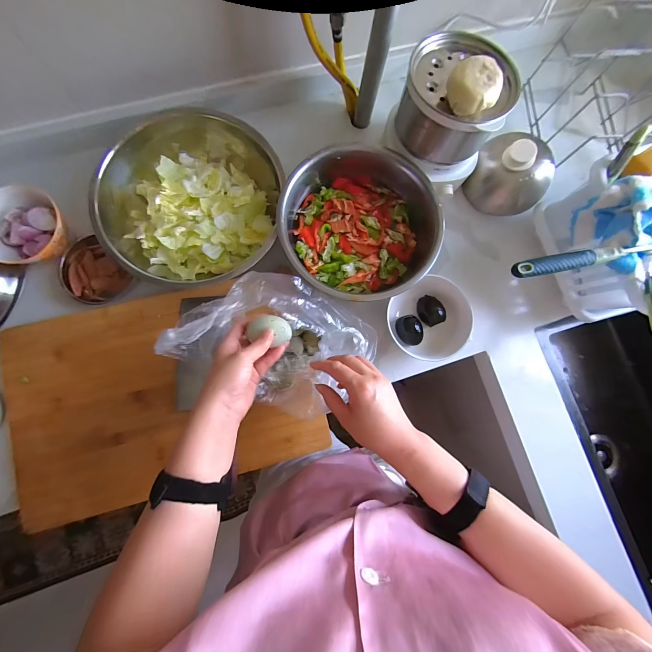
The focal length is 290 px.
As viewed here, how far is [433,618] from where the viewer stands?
0.194m

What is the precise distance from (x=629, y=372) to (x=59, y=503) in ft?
4.194

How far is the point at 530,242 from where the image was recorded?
1.822 feet

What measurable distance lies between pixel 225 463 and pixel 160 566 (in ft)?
0.317

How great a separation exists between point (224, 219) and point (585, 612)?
62.5 cm

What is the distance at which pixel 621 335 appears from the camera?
0.785 meters

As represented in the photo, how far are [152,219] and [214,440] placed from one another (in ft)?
1.308

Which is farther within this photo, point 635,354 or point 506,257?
point 635,354

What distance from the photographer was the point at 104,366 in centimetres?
47.2

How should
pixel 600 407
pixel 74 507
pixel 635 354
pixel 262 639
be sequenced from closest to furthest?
pixel 262 639
pixel 74 507
pixel 635 354
pixel 600 407

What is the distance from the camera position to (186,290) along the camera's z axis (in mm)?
504

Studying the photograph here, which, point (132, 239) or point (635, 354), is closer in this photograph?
point (132, 239)

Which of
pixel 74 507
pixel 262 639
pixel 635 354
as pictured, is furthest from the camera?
pixel 635 354

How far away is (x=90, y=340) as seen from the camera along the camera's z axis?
47.6cm

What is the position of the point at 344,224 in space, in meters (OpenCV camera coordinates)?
(0.032, -0.182, 0.526)

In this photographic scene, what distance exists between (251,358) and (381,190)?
39.3cm

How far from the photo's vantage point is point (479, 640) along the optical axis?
17.7cm

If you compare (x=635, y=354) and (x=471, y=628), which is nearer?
(x=471, y=628)

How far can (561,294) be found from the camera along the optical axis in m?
0.540

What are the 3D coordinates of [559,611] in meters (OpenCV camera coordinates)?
(0.193, 0.236, 0.242)

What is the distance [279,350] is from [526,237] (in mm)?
510

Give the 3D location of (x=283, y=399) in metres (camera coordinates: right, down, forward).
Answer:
(-0.065, 0.113, 0.448)

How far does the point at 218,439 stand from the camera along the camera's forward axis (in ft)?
1.048
